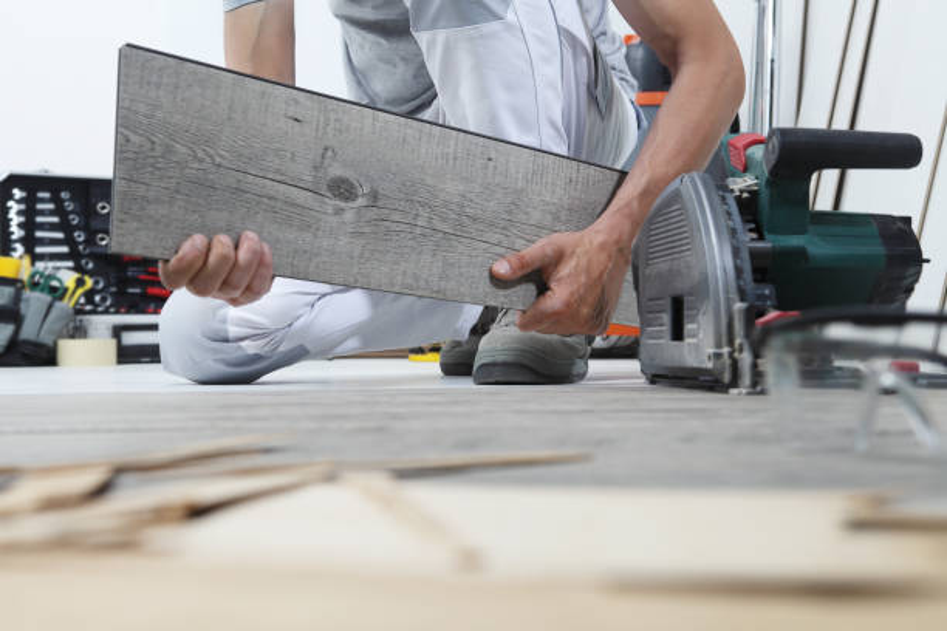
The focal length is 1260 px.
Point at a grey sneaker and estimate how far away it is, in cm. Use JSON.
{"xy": [529, 356], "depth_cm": 132.9}
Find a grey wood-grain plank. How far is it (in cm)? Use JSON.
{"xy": [335, 186], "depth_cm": 119.3}
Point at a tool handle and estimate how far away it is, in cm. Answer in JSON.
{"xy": [837, 150], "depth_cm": 113.4}
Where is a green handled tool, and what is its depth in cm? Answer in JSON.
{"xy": [763, 252], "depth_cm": 111.3}
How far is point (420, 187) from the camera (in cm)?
121.6
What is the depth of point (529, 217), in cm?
125.1
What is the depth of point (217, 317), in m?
1.487
